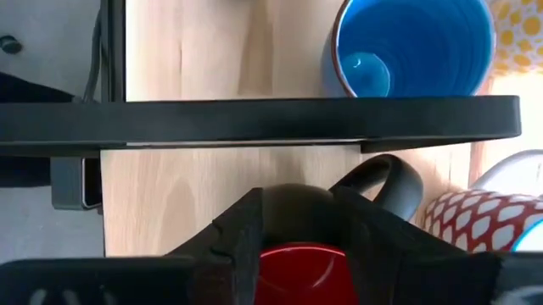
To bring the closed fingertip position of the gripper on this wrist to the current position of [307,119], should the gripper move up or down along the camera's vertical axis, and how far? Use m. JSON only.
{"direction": "up", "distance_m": 0.028}

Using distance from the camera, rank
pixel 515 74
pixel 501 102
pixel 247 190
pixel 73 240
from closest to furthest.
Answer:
pixel 501 102 → pixel 247 190 → pixel 515 74 → pixel 73 240

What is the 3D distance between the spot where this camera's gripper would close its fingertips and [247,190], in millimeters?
106

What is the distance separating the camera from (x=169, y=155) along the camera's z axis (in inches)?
8.18

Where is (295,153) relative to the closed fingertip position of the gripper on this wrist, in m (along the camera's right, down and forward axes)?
(0.004, -0.018, 0.099)

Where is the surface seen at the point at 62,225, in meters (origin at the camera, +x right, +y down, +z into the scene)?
(-0.861, 0.292, 1.099)

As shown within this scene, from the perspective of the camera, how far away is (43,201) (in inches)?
43.29

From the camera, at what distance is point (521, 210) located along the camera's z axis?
0.160 metres

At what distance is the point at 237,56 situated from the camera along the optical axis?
248 mm

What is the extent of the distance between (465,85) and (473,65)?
0.011m

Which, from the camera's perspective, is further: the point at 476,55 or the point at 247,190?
the point at 247,190

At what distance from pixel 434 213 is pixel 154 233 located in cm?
23.0

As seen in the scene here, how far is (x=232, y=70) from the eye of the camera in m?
0.249

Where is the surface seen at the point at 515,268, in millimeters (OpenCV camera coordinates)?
(32, 15, 36)

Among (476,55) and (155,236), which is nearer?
(476,55)

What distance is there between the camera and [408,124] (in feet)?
0.248

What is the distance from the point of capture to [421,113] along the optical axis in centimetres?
7.5

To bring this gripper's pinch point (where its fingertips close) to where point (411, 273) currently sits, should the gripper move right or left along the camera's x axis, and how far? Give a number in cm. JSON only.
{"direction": "right", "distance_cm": 1.8}

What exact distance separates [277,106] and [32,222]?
1455mm

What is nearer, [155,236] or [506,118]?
[506,118]

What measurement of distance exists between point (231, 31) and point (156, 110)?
0.196m

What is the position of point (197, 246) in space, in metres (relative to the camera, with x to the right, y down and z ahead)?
(-0.018, 0.021, 0.062)

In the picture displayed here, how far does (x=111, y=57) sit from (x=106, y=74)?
0.016 meters

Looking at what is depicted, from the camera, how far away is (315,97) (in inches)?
10.04

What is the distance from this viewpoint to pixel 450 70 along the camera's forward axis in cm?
16.9

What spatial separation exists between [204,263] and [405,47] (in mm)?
215

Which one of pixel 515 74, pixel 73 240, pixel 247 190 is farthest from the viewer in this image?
pixel 73 240
